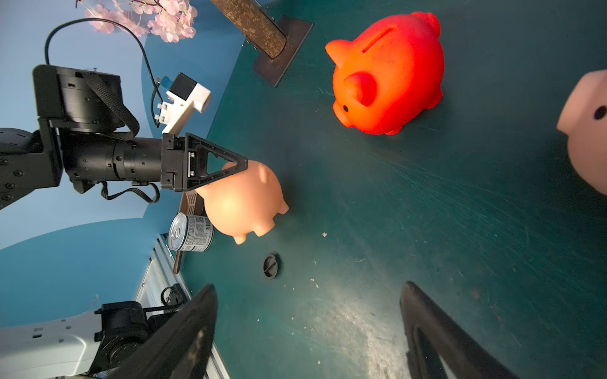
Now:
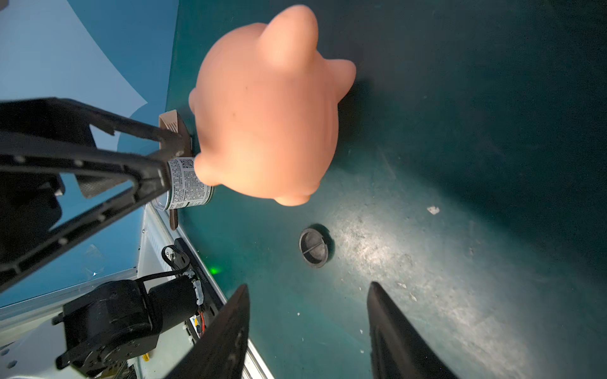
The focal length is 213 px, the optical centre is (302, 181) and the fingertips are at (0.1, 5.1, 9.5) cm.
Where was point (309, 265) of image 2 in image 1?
[267, 278]
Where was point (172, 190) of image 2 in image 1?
[186, 234]
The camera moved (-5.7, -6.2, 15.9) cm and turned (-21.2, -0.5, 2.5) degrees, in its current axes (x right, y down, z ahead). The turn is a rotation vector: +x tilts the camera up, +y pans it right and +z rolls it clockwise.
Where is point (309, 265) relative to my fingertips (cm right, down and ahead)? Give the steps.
Match in image 1: (267, 278)
Lens distortion: small
Corrected for the turn = (267, 278) rotated by (21.2, 0.5, -2.5) degrees = (274, 194)
Disparity in y = 194 − 265 = -71 px
Pixels from centre = 194 − 181 = 13 px
Depth = (focal length × move down − pixels from centre × move ahead) ÷ disparity = (213 × (-6.2) − 13 × 15.9) ÷ (-71) = (-1320.6 − 206.7) ÷ (-71) = -1527.3 ÷ (-71) = 21.5 cm
Right of the camera ≈ 0.8 cm
Down from the camera ≈ 7.9 cm
From the fingertips = (right, down, depth) − fingertips = (0.8, 7.9, 21.5) − (0.1, 5.1, 9.5) = (0.7, 2.8, 12.0) cm
If I closed now, would that point be between the fingertips? no
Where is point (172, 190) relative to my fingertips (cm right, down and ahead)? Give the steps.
Match in image 1: (186, 234)
Lens distortion: small, but non-square pixels can throw off triangulation
Estimated depth ≈ 29.1 cm
Right of the camera = (x − centre x) × depth ÷ focal length = (172 − 302) × 29.1 ÷ 213 = -17.8 cm
Down from the camera = (y − centre y) × depth ÷ focal length = (190 − 181) × 29.1 ÷ 213 = 1.2 cm
From the fingertips = (right, down, depth) − fingertips = (-17.8, 1.2, 29.1) − (0.1, 5.1, 9.5) = (-17.9, -3.9, 19.6) cm
If I closed now, would that point be between the fingertips? no
